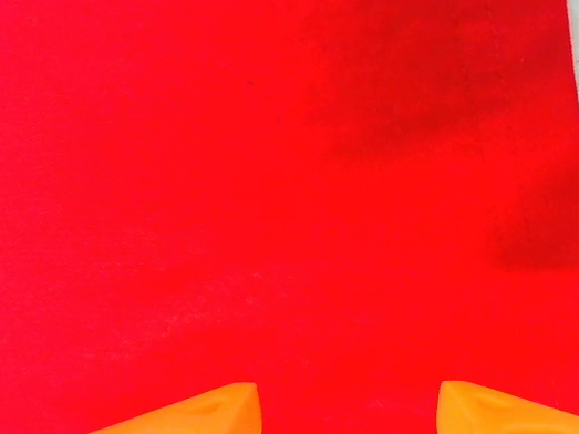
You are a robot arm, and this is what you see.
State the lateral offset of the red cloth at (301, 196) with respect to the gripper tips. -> 1.2 centimetres to the left
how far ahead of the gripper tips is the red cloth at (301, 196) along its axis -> about 4.1 centimetres
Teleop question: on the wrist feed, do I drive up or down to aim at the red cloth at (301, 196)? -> up
